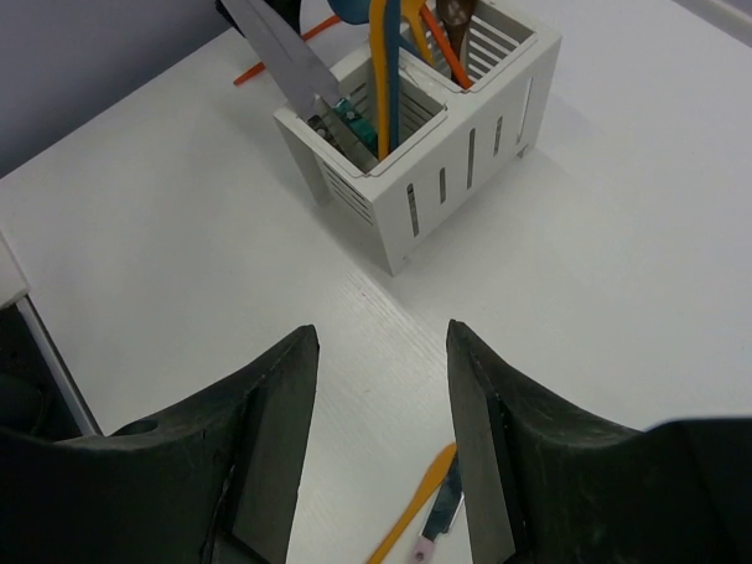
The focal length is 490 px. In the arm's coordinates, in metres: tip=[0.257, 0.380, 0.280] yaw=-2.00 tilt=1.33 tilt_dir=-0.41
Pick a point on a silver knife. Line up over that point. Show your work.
Silver knife: at (299, 71)
Going straight down, the gripper lands at: (423, 438)
Offset right in the picture: about -0.070 m
Offset up in the picture: about 0.219 m
Picture right, in the arm's axes = (cos(yaw), sin(yaw)) = (cos(-2.00), sin(-2.00)) = (-0.416, -0.909)
Picture up, in the arm's axes = (-sin(yaw), cos(yaw)) = (0.909, -0.416)
Move = offset right * picture right + offset up * picture up = -0.070 * (-0.416, -0.909) + 0.219 * (0.909, -0.416) = (0.228, -0.027) m
Goal = tip + move = (0.257, 0.380) + (0.228, -0.027) = (0.485, 0.353) m
Length of the move = sqrt(0.228^2 + (-0.027)^2) = 0.230 m
Lined up before the move (within 0.02 m)? 0.230 >= 0.02, so no
